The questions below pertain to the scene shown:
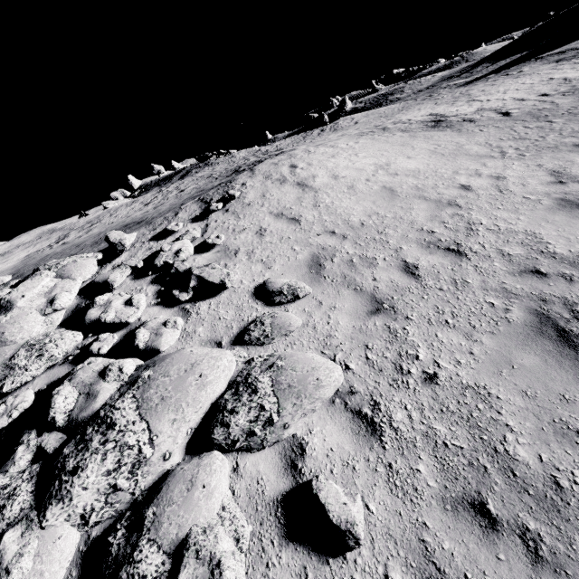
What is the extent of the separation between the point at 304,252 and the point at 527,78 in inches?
1002

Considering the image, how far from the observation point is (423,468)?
3389 mm

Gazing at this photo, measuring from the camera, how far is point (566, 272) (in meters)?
4.95

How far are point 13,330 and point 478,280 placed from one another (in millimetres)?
9482

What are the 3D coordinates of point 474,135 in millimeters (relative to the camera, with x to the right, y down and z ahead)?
(7883, -6573, 12336)

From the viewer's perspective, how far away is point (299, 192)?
32.8 ft

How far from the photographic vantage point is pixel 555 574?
253cm

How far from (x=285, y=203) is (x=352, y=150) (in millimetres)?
6797

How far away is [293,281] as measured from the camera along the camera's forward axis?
6219 millimetres

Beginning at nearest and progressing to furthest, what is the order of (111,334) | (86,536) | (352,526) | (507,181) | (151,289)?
(352,526) → (86,536) → (111,334) → (151,289) → (507,181)

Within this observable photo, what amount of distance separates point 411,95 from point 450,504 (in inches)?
2346

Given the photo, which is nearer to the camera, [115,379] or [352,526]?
[352,526]

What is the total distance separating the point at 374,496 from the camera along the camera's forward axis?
3287 mm

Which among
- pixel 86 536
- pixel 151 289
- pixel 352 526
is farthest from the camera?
pixel 151 289

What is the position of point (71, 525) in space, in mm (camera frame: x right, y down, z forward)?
(-2668, 2878, 3535)

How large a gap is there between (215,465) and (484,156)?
11891 millimetres

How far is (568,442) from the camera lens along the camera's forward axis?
10.5ft

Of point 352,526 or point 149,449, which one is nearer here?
point 352,526

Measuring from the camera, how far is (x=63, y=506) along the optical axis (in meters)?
3.56

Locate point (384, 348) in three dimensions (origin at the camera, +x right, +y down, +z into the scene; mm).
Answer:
(1543, 958, 4680)

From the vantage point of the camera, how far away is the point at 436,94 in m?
31.2

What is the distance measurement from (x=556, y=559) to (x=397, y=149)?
13.3 metres

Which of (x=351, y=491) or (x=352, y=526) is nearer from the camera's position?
(x=352, y=526)
